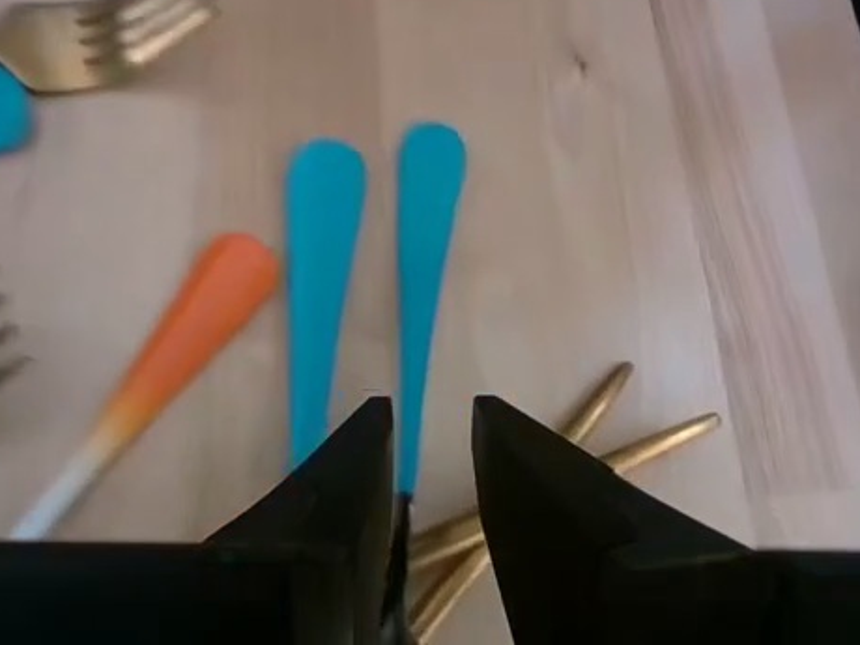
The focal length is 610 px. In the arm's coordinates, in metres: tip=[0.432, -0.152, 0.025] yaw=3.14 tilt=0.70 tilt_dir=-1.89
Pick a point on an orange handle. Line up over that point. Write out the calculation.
Orange handle: at (191, 337)
Going straight down, the gripper lands at: (386, 438)
Gap right in the image ≈ -0.044 m
Gap up in the image ≈ 0.020 m
Image right, in the arm's axes = (cos(yaw), sin(yaw)) = (cos(3.14), sin(3.14)) = (-1.000, 0.002)
Image up, in the arm's axes = (-sin(yaw), cos(yaw)) = (-0.002, -1.000)
Move = gap right · image right + gap up · image up = -0.044 · (-1.000, 0.002) + 0.020 · (-0.002, -1.000) = (0.044, -0.020) m
Target = tip + move = (0.432, -0.152) + (0.044, -0.020) = (0.476, -0.172) m
Distance to move = √(0.044² + (-0.020)²) = 0.048 m
Lined up before moving (within 0.02 m)? 0.048 ≥ 0.02, so no
